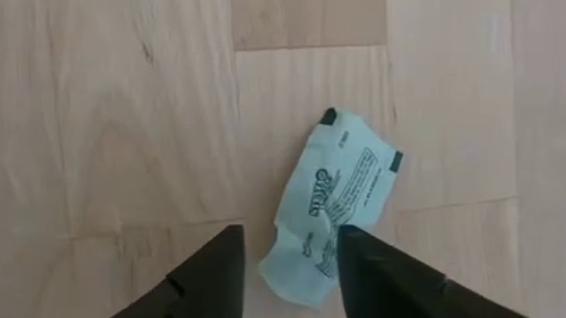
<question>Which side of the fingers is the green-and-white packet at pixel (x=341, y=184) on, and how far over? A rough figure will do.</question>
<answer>Right by 2 cm.</answer>
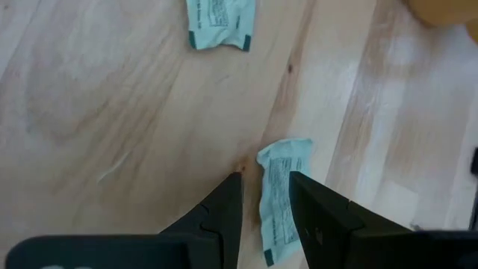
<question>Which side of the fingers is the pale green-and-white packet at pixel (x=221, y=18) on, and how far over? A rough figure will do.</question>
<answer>Left by 2 cm.</answer>
